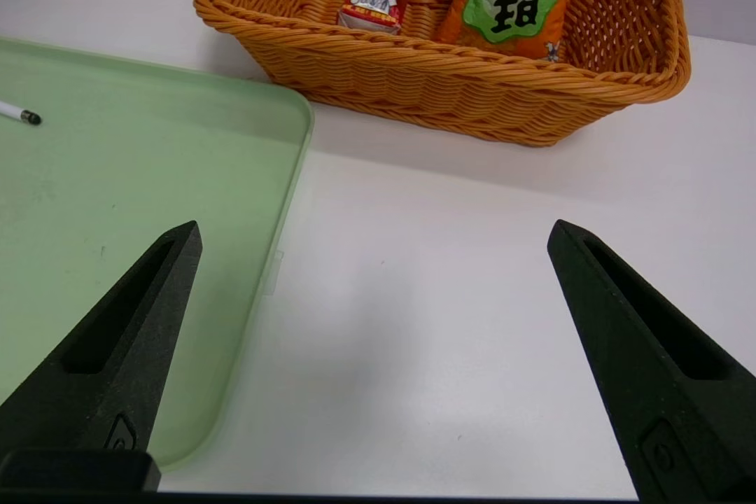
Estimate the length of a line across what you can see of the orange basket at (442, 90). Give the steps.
Physical size: about 26.0 cm
Edge pixels: (267, 73), (689, 73)
Size in the image = 689 - 267 = 422 px
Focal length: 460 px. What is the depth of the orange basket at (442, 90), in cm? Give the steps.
Depth = focal length * physical size / size in the image = 460 * 26.0 / 422 = 28.3 cm
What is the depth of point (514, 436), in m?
0.243
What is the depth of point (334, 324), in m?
0.270
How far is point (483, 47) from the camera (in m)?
0.337
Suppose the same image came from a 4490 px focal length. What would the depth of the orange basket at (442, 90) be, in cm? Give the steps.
Depth = focal length * physical size / size in the image = 4490 * 26.0 / 422 = 276.6 cm
